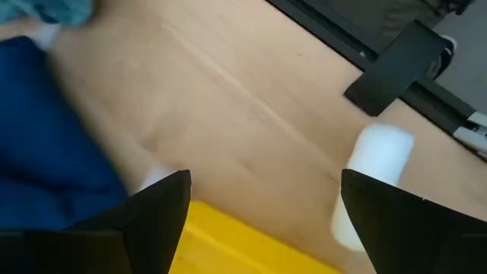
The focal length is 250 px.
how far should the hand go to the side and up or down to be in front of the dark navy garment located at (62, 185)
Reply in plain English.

Adjust 0.150m left and 0.041m down.

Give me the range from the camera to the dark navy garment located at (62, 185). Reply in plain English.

Maybe 0.186m.

